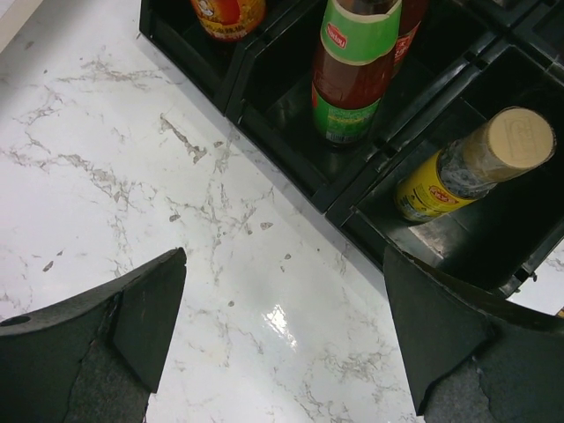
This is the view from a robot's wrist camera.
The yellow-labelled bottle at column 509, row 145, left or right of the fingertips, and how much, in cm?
Something like 10 cm right.
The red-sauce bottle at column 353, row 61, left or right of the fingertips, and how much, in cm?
Something like 4 cm right.
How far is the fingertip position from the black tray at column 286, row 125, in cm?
Distance is 20 cm.
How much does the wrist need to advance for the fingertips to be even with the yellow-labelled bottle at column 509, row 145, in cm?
4 cm.
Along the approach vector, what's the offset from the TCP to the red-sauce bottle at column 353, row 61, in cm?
10 cm or so.
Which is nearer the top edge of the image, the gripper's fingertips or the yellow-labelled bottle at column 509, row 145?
The yellow-labelled bottle at column 509, row 145 is closer to the top edge than the gripper's fingertips.
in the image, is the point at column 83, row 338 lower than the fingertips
Yes.
